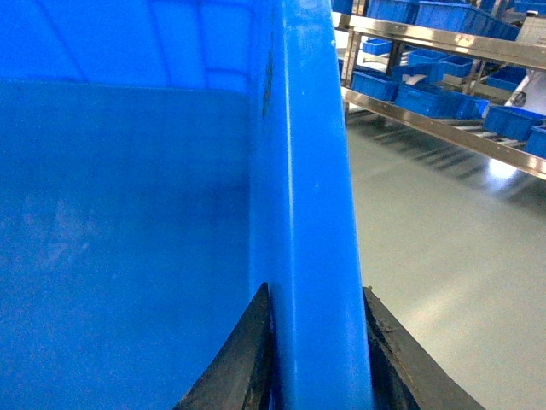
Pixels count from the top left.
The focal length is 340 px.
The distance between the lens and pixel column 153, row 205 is 23.8 cm.
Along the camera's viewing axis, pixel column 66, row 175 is 23.9 cm out.
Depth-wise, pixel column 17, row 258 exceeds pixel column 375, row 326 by 14.0 cm.
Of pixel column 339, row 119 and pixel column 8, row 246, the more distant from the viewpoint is pixel column 8, row 246.
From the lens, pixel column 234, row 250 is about 22.8 cm away.
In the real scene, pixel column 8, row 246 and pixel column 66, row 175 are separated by 5.8 cm, point to point.
